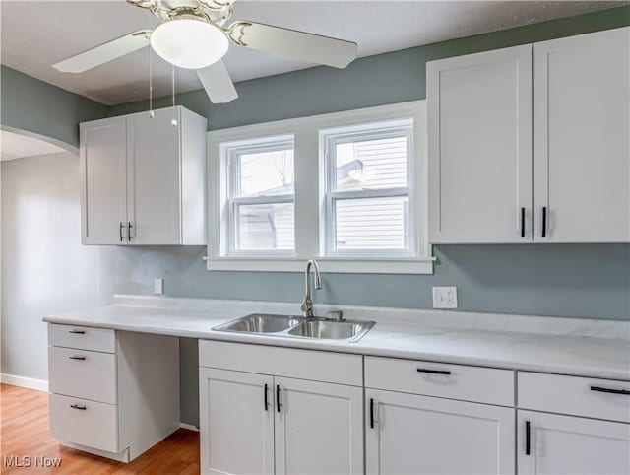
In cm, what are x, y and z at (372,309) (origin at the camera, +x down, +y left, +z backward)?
(43, -35, -231)

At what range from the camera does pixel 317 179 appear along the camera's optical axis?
2459 millimetres

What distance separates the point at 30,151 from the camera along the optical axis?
11.6 ft

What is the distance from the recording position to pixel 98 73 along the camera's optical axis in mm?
2543

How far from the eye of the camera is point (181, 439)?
105 inches

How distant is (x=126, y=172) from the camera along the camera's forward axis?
8.68 ft

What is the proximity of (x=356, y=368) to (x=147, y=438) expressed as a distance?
165 cm

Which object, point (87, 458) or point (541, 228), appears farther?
point (87, 458)

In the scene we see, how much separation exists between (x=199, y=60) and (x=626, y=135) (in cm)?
170

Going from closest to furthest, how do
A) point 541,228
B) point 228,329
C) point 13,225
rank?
point 541,228, point 228,329, point 13,225

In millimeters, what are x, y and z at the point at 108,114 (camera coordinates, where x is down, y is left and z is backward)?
(-999, 1681, -3141)

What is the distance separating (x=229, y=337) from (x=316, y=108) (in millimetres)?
1495

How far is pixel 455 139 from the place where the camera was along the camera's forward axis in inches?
72.7

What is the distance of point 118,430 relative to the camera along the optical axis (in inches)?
91.0

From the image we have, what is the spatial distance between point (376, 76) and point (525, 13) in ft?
2.63

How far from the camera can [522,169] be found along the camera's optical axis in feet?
5.71

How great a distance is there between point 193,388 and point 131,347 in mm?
611

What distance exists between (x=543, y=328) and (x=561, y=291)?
211 millimetres

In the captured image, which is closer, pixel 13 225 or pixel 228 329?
pixel 228 329

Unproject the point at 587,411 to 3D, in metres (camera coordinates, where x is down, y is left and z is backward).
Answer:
(0.65, -1.01, -1.44)

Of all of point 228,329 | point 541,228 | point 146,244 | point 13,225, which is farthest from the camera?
point 13,225

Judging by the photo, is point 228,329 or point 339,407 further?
point 228,329

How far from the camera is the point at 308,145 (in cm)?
247
